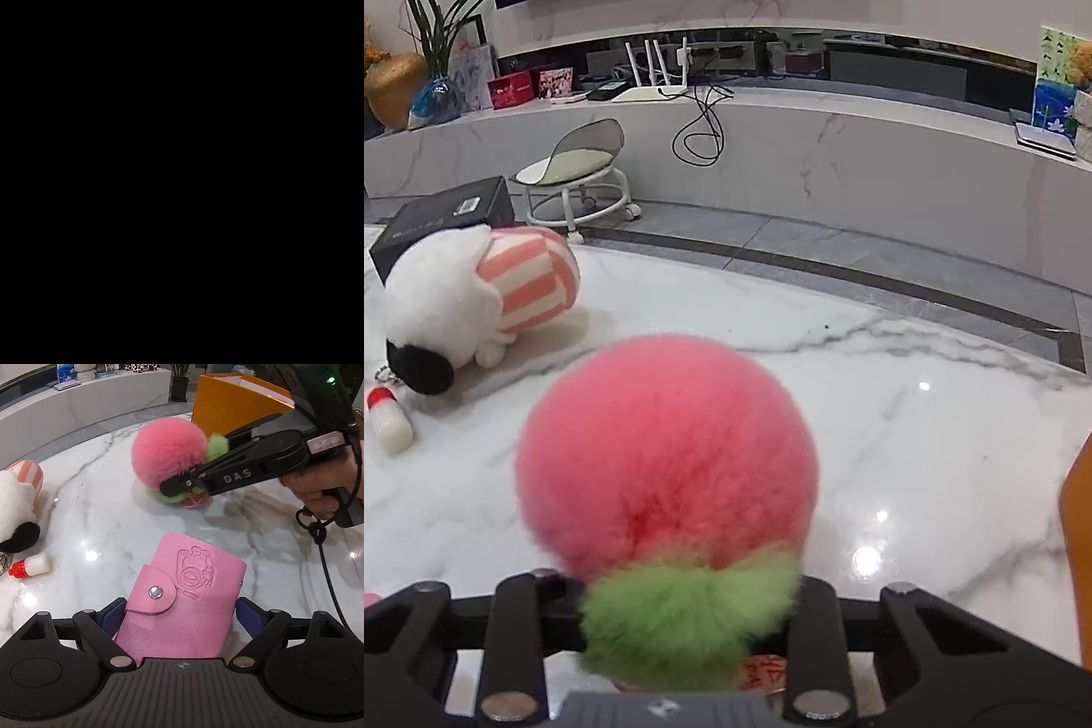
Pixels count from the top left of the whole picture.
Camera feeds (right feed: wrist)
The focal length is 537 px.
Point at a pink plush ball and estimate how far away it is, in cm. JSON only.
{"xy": [669, 459], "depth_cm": 10.5}
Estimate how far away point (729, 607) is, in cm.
9.1
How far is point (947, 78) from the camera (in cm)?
102.6
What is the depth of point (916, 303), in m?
0.980
